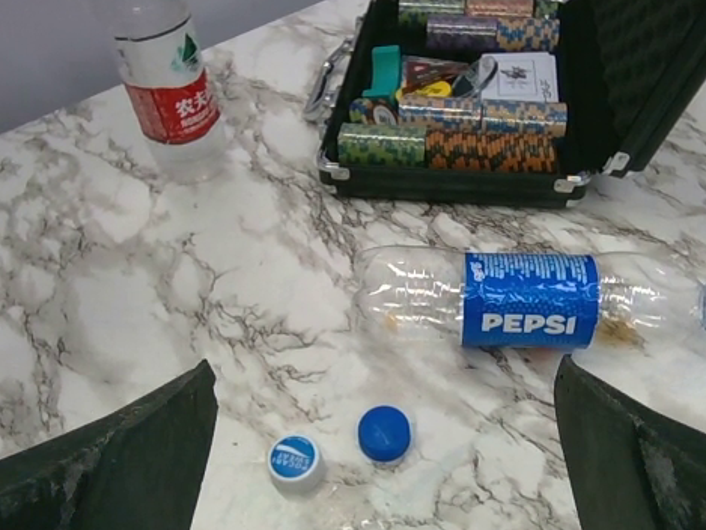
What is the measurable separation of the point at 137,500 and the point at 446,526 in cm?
23.1

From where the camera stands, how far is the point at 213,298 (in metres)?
0.423

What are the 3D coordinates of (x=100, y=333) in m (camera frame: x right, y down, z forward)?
(-0.170, 0.047, 0.412)

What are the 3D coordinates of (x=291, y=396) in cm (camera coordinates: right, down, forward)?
(-3.7, 8.1, 36.3)

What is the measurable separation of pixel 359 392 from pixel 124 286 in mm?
195

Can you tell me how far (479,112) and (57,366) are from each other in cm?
35.6

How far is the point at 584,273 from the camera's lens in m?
0.331

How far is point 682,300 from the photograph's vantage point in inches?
13.20

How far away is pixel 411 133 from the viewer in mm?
458

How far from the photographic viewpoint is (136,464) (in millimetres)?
108

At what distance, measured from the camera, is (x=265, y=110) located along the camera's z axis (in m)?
0.580

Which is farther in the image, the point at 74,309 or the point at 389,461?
the point at 74,309

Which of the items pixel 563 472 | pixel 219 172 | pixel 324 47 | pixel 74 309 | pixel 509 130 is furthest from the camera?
pixel 324 47

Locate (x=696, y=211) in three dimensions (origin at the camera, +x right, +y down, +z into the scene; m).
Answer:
(0.268, -0.042, 0.441)

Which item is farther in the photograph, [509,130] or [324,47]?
[324,47]

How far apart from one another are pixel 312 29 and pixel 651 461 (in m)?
0.673

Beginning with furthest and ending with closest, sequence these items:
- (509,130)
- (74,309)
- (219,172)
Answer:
(219,172)
(509,130)
(74,309)

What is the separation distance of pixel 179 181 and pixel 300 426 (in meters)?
0.254

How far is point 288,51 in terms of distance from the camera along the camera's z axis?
0.654 metres

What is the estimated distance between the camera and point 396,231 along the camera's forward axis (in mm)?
454

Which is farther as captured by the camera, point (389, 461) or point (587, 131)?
point (587, 131)

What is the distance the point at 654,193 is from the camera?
0.460 m

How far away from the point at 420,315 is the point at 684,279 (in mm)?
161
